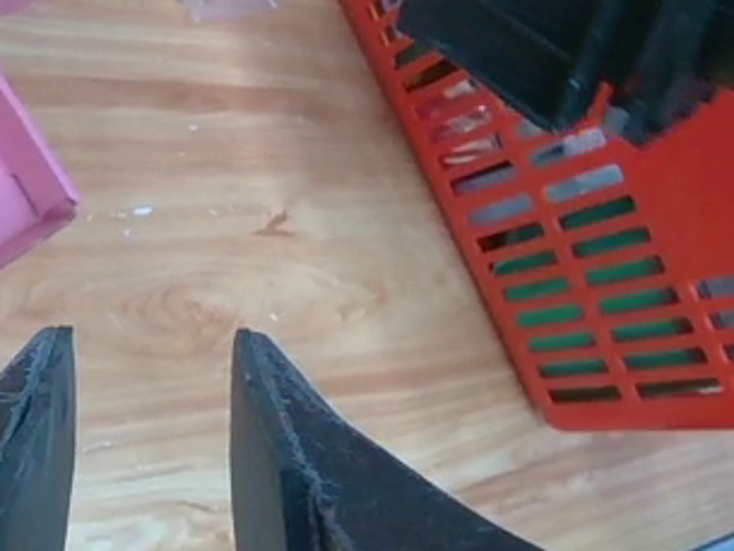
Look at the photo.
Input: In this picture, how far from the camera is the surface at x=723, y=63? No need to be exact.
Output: 32 centimeters
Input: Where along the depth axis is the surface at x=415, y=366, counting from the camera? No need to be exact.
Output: 53 centimeters
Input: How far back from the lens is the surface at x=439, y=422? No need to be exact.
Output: 53 centimeters
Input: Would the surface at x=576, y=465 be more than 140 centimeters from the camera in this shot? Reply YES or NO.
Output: NO
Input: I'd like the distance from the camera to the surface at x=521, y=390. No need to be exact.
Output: 58 centimeters
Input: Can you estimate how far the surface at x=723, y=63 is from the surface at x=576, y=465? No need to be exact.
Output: 32 centimeters
